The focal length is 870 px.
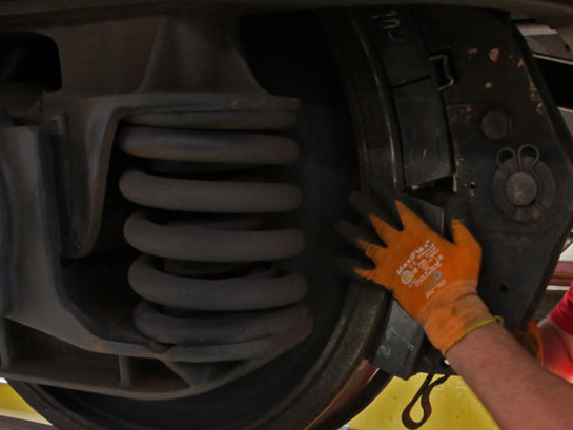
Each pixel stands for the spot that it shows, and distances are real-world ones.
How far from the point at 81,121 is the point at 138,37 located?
197mm

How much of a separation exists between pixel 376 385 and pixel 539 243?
56cm

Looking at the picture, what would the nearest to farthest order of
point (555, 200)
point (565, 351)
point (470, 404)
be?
point (555, 200) → point (565, 351) → point (470, 404)

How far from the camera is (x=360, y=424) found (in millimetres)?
4278

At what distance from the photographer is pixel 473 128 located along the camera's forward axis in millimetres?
1604

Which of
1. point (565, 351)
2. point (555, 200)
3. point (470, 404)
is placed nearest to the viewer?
point (555, 200)

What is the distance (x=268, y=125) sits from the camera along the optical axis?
4.81 ft

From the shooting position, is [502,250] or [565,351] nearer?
[502,250]

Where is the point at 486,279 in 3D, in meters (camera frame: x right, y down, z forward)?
(0.38, 0.12, 1.61)

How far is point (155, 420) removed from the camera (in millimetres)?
2044

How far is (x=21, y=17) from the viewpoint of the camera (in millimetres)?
1700

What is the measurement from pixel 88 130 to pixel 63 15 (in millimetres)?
291

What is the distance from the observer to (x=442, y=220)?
1.62 metres

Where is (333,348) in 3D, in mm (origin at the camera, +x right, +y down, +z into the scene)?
(99, 270, 1752)

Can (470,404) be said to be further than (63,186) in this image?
Yes

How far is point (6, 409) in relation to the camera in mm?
5227

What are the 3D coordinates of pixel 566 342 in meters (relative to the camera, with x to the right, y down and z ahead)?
(0.77, 0.35, 2.29)

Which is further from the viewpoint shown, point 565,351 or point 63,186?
point 565,351

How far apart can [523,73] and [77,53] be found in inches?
32.0

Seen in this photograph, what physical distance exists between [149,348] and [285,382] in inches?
16.9

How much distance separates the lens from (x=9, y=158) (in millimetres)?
1529

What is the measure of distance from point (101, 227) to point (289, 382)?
529mm

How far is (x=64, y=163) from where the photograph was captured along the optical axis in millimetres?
1527
